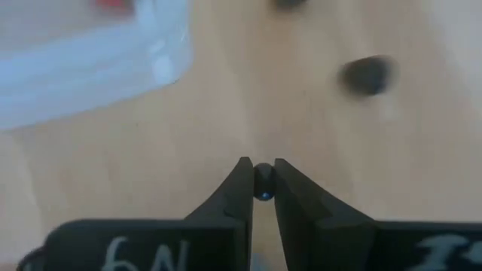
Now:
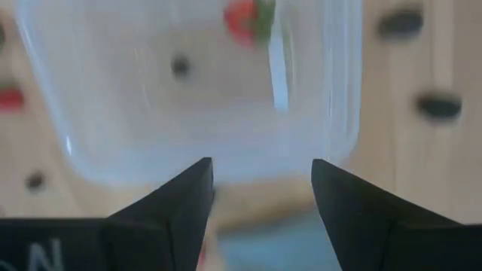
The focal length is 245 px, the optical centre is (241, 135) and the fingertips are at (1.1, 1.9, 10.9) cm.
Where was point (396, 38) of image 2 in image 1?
[296, 11]
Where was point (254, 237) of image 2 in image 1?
out of view
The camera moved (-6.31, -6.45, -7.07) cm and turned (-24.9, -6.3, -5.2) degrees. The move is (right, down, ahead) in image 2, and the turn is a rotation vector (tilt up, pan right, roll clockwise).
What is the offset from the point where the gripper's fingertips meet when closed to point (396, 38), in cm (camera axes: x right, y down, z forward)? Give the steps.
Match in image 1: (296, 11)
Lens distortion: small
With the camera's turn undone = (296, 11) rotated by (24.9, 6.3, 5.2) degrees = (381, -176)
Disparity in y = -176 − 38 = -214 px
Pixels from centre = -176 − 135 = -311 px
Depth = (focal length × move down − pixels from centre × move ahead) / disparity = (245 × (-6.45) − (-311) × (-7.07)) / (-214) = (-1580.25 − 2198.77) / (-214) = -3779.02 / (-214) = 17.7 cm
Right of the camera ≈ 11.4 cm
Down from the camera ≈ -7.2 cm
Offset = (right, down, depth) − fingertips = (11.4, -7.2, 17.7) − (1.1, 1.9, 10.9) = (10.3, -9.1, 6.8) cm
Between the fingers? no
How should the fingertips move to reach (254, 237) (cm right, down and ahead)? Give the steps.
Match in image 1: out of view, so can't triangulate
Depth ≈ 24.2 cm
Right of the camera = (x − centre x) × depth / focal length = (254 − 241) × 24.2 / 245 = 1.3 cm
Down from the camera = (y − centre y) × depth / focal length = (237 − 135) × 24.2 / 245 = 10.1 cm
Offset = (right, down, depth) − fingertips = (1.3, 10.1, 24.2) − (1.1, 1.9, 10.9) = (0.2, 8.2, 13.3) cm
Between the fingers? no
